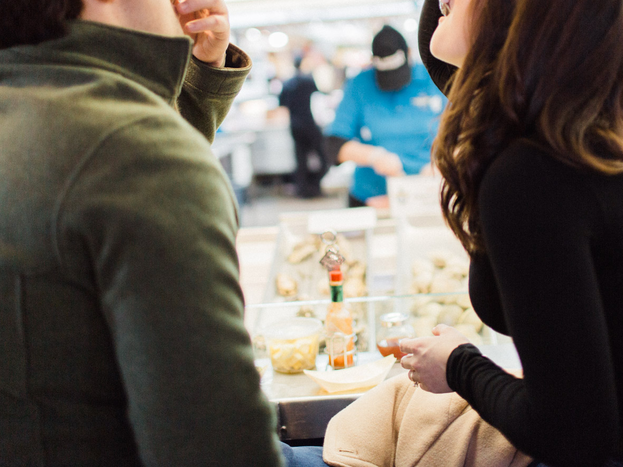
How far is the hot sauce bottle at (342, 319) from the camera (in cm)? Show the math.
Endpoints: (335, 270), (342, 369)
True size ≈ 27.4 cm
Size in pixels = √((342 − 335)² + (369 − 270)²) = 99 px
Focal length ≈ 570 px
Depth = focal length × true size / size in pixels = 570 × 27.4 / 99 = 157.8 cm
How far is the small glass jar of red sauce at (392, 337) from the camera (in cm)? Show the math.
Endpoints: (396, 312), (396, 359)
True size ≈ 13.7 cm
Size in pixels = 359 − 312 = 47 px
Depth = focal length × true size / size in pixels = 570 × 13.7 / 47 = 166.1 cm
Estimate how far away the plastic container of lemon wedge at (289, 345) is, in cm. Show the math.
Endpoints: (264, 331), (321, 331)
True size ≈ 16.0 cm
Size in pixels = 321 − 264 = 57 px
Depth = focal length × true size / size in pixels = 570 × 16.0 / 57 = 160.0 cm
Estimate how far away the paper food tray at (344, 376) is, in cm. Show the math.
Endpoints: (305, 374), (396, 359)
True size ≈ 23.5 cm
Size in pixels = √((396 − 305)² + (374 − 359)²) = 92 px
Depth = focal length × true size / size in pixels = 570 × 23.5 / 92 = 145.6 cm
